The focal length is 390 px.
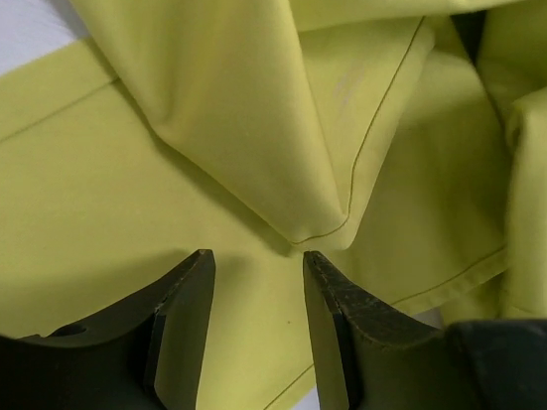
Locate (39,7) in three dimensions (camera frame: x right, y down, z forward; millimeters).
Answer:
(-69, -58, 115)

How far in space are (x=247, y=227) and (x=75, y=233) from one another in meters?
0.065

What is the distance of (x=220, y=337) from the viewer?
0.165 m

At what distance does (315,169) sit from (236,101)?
0.036m

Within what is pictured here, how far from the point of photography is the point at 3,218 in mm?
118

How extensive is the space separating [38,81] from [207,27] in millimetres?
54

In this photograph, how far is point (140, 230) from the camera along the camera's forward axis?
0.140 metres

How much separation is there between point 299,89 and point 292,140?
16 millimetres

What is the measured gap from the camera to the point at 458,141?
0.652ft

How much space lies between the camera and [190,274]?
11.4 cm

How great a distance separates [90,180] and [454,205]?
0.553 feet

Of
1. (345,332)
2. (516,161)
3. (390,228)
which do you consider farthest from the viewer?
(390,228)

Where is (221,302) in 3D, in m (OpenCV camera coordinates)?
(-0.022, 0.041, 0.163)

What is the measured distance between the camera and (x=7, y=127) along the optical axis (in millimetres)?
115

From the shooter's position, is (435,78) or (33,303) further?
(435,78)

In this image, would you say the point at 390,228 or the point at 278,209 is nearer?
the point at 278,209

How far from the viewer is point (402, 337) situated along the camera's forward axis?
67 millimetres

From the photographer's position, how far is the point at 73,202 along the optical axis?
0.128 m

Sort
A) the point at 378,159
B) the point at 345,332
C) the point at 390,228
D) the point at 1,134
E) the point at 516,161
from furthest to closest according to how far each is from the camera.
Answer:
the point at 390,228 > the point at 378,159 > the point at 516,161 > the point at 1,134 > the point at 345,332

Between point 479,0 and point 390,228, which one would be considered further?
point 390,228

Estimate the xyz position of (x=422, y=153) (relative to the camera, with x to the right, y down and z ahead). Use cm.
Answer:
(7.5, -2.6, 19.7)

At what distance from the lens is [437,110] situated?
0.640 ft

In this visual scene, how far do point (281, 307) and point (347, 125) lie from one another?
87mm
